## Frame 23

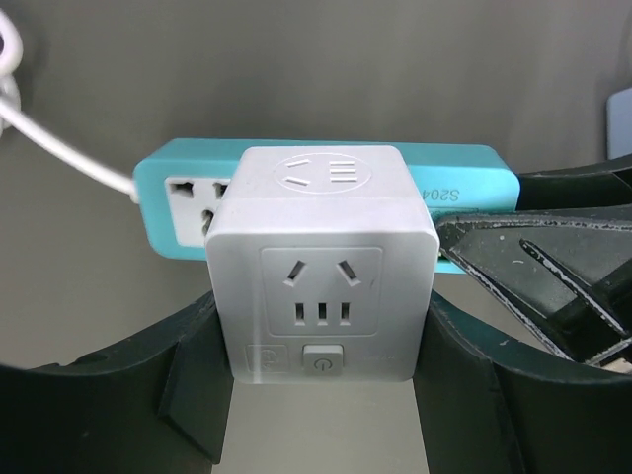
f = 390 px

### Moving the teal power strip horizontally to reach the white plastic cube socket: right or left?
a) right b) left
b

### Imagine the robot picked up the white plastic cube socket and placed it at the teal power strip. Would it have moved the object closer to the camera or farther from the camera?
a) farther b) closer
a

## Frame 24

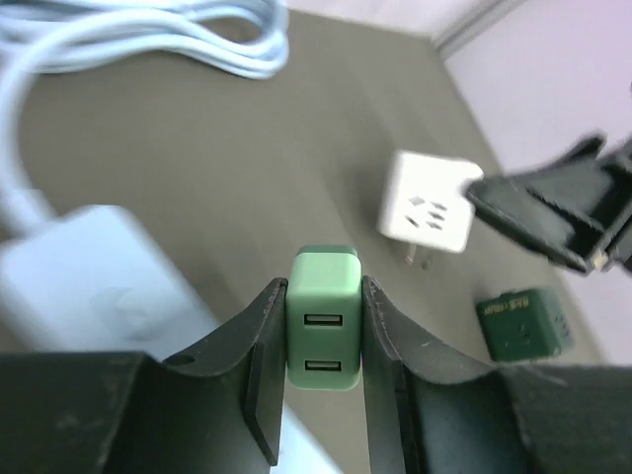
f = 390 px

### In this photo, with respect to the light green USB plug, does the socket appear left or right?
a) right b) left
a

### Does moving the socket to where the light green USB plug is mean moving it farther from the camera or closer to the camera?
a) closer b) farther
a

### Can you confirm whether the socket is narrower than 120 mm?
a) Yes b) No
a

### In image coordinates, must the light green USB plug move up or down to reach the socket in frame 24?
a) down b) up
b

